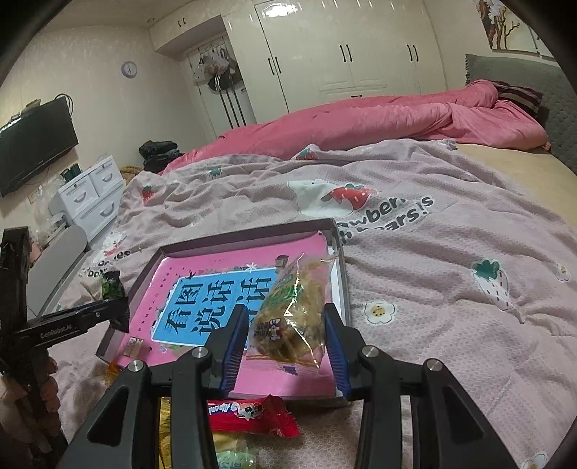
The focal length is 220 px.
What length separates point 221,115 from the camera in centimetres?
273.3

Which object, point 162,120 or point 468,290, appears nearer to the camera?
point 468,290

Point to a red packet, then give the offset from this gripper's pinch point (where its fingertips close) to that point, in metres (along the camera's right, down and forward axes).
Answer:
(252, 415), offset (-0.023, 0.070, -0.014)

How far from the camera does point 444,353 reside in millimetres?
131

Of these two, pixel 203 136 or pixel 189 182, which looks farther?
pixel 203 136

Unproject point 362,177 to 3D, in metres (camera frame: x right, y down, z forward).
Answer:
(0.146, -0.141, 0.385)

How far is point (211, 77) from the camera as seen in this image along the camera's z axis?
2281 millimetres

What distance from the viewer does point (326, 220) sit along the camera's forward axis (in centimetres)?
29.1

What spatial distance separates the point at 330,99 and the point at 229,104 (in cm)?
151.2

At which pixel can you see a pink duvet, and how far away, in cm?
(379, 119), 56.7 cm

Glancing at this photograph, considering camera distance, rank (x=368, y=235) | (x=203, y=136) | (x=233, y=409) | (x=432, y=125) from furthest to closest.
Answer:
(x=203, y=136)
(x=432, y=125)
(x=368, y=235)
(x=233, y=409)

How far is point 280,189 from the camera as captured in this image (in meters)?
0.397

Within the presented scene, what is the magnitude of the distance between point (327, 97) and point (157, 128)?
1.949 metres

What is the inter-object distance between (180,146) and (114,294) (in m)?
2.820

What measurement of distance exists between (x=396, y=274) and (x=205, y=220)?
36.3 centimetres

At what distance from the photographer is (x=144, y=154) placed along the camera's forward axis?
67.57 inches

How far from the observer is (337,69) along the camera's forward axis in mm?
1723

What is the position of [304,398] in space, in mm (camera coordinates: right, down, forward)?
(13, 101, 128)

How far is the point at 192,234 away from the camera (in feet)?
1.333
